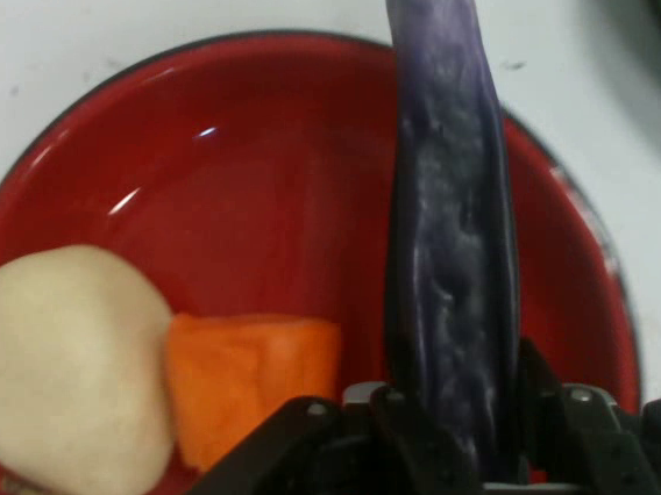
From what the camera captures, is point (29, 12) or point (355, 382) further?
point (29, 12)

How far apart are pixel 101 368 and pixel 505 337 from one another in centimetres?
13.0

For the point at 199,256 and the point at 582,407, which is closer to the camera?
the point at 582,407

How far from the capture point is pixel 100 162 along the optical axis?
27.6 centimetres

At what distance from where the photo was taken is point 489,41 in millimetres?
276

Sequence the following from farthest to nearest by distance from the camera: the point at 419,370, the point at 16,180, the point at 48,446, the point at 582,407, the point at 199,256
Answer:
1. the point at 199,256
2. the point at 16,180
3. the point at 48,446
4. the point at 419,370
5. the point at 582,407

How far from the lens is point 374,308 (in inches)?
10.51

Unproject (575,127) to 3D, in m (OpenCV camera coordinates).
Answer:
(0.093, -0.046, 0.267)

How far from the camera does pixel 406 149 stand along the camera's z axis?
0.17 meters

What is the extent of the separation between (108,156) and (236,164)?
0.05 m

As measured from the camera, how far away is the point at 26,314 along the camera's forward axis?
0.737 feet

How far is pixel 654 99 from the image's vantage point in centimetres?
26.4

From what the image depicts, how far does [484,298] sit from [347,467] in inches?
2.17

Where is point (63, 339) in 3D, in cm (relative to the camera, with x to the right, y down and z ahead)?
(-8.4, 2.9, 22.4)

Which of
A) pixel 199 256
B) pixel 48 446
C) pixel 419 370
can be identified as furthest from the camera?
pixel 199 256

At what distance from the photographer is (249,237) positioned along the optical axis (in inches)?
10.99

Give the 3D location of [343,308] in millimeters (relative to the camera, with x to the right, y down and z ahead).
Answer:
(5, 24, 269)

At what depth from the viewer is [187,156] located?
0.29 m

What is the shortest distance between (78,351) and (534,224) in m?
0.15

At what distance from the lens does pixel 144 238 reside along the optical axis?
28.6cm

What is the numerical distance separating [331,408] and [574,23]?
0.669ft

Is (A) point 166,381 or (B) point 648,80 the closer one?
(A) point 166,381

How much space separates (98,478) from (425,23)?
0.17m
